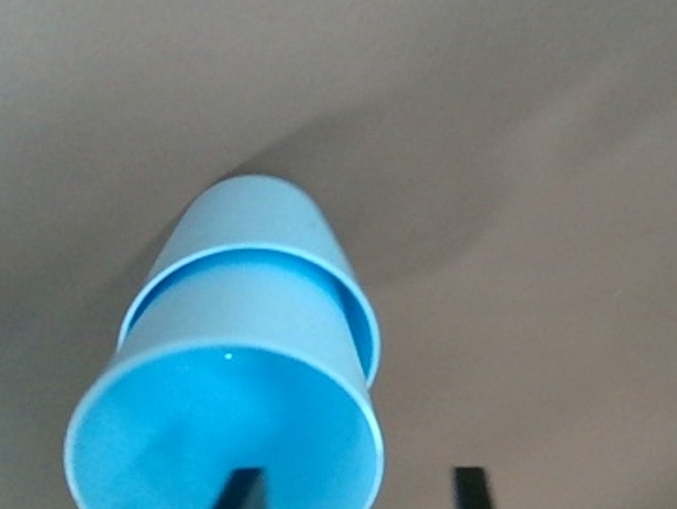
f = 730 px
Please determine how far apart the spot at pixel <15, 81> and the spot at pixel <163, 324> are. Use millimetres. Tell me briefly.

Just about 131 mm.

How far into the scene is the spot at pixel <343, 491>, counting from the camera? Use millimetres. Tell me briefly.

184 mm, roughly.

Based on this photo, what's the distance between the spot at pixel <567, 459> and the spot at pixel <146, 109>? Use millimetres. Tell me briefly.

Best guess: 268 mm.

The spot at pixel <15, 81> closer than the spot at pixel <567, 459>?

Yep

what's the real distance the spot at pixel <343, 491> to the spot at pixel <214, 17>
Use millimetres. Tell me briefly.

Around 164 mm, point to point.

